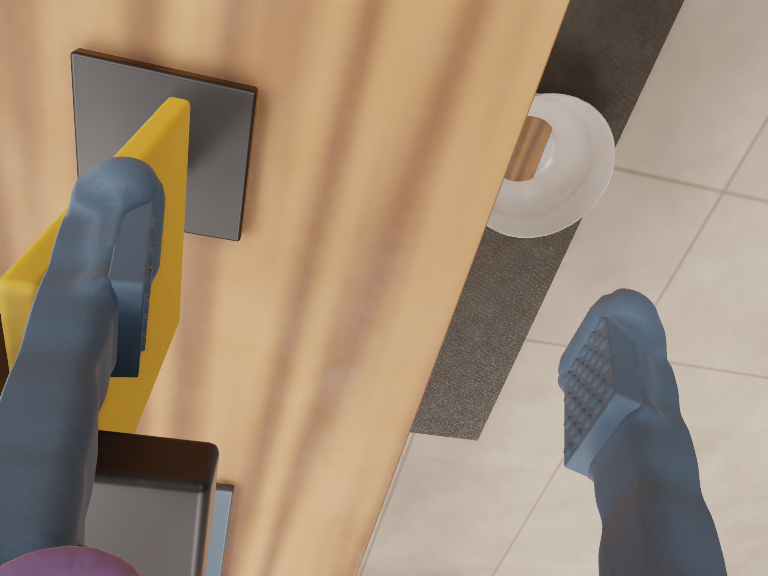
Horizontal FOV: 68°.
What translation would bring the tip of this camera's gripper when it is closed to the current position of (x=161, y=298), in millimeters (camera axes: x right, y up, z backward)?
(-79, -6, -70)

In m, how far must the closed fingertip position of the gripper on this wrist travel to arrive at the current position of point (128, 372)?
0.06

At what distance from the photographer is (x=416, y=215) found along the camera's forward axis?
1.013 feet

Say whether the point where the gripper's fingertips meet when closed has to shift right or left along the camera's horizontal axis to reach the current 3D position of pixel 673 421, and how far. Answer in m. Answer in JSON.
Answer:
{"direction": "right", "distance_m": 0.054}

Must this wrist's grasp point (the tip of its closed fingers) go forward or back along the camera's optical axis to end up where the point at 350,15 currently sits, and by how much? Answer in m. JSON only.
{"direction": "forward", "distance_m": 0.117}

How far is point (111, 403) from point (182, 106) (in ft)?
0.33

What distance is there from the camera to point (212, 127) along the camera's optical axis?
0.27 meters

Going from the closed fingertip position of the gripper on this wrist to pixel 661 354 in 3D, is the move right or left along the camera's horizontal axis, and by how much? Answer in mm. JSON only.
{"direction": "right", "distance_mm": 61}

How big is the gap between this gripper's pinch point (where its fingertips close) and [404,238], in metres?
0.18

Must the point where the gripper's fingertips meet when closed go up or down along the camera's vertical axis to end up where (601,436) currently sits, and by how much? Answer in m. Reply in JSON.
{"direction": "down", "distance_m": 0.031}

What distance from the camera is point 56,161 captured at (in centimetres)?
28.1

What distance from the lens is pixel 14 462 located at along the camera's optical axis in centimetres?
6.3

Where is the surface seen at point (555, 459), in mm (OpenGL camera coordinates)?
(546, -546, -1818)

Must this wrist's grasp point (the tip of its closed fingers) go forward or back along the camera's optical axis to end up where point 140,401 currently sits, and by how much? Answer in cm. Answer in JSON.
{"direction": "forward", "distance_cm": 6.3}

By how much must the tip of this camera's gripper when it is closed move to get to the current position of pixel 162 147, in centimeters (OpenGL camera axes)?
(-6.5, 3.9, -3.5)

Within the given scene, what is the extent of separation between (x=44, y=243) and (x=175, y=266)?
11.0 cm

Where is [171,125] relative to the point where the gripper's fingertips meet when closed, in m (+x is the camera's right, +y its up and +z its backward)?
(-0.066, 0.048, -0.043)

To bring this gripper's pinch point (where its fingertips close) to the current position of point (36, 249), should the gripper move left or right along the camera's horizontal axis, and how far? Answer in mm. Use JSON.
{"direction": "left", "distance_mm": 66}

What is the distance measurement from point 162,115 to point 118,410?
0.09 metres

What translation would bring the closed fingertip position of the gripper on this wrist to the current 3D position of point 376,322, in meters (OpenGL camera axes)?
(-0.004, -0.024, -0.212)
